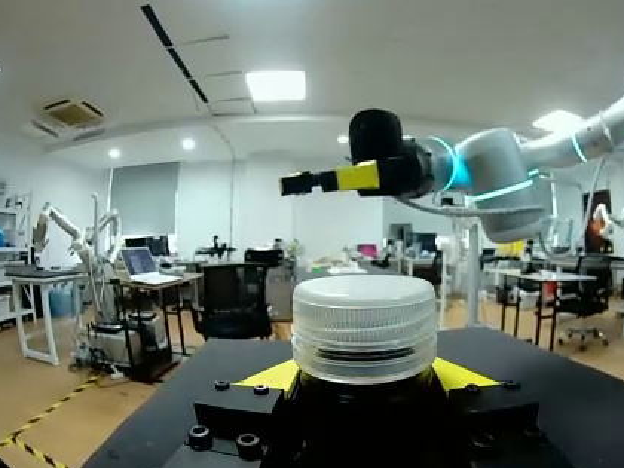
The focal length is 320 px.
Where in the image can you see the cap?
(363, 329)

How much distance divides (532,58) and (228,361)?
2.818 metres

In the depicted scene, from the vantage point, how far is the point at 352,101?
2.922 m

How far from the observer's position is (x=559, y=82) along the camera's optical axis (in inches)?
78.47

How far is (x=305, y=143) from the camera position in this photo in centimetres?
384.6

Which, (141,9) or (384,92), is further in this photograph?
(384,92)

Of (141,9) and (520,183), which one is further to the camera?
(141,9)

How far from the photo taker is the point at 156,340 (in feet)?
7.354

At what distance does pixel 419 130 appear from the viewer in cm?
329.4

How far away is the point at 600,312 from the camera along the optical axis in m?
2.088

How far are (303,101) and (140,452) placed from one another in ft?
10.144

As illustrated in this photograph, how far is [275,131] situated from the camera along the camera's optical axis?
3447 millimetres

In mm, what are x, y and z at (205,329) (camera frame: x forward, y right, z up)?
(1865, -688, -594)

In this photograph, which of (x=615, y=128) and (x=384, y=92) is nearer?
(x=615, y=128)

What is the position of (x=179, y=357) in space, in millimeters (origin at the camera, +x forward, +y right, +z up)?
(2305, -1128, -999)

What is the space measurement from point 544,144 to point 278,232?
365.9 centimetres

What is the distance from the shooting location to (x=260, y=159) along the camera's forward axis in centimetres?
419.4

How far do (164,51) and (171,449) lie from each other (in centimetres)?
245.7
